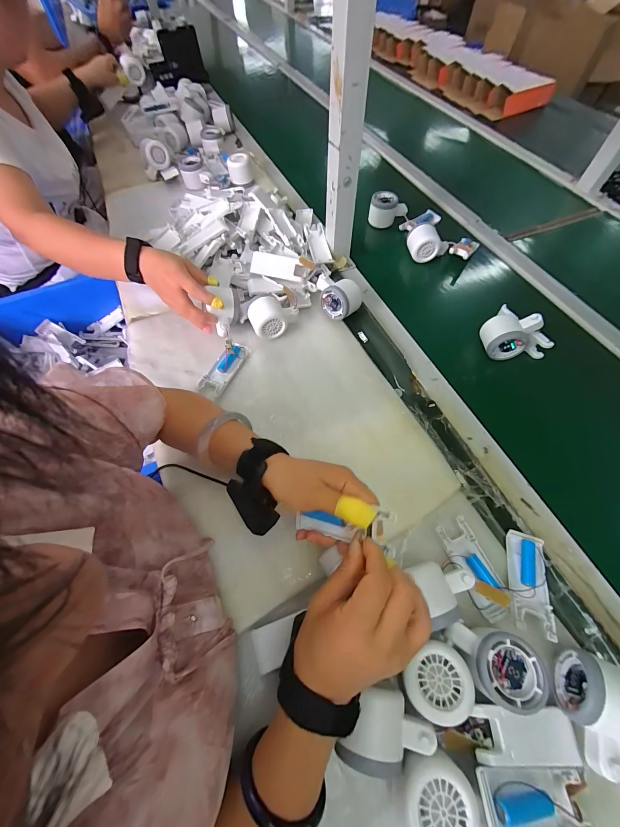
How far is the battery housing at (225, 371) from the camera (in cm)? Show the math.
Edge pixels: (243, 346), (205, 396)
Physical size ≈ 10.1 cm
Size in pixels = √((243 - 205)² + (396 - 346)²) = 63 px
Focal length ≈ 310 px
Depth = focal length · physical size / size in pixels = 310 · 10.1 / 63 = 49.7 cm
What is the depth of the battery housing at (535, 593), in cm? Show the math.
Edge pixels: (530, 535), (546, 638)
Physical size ≈ 11.7 cm
Size in pixels = √((546 - 530)² + (638 - 535)²) = 104 px
Depth = focal length · physical size / size in pixels = 310 · 11.7 / 104 = 34.9 cm
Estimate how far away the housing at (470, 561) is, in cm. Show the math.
Edge pixels: (443, 525), (496, 623)
Physical size ≈ 12.8 cm
Size in pixels = √((496 - 443)² + (623 - 525)²) = 111 px
Depth = focal length · physical size / size in pixels = 310 · 12.8 / 111 = 35.7 cm
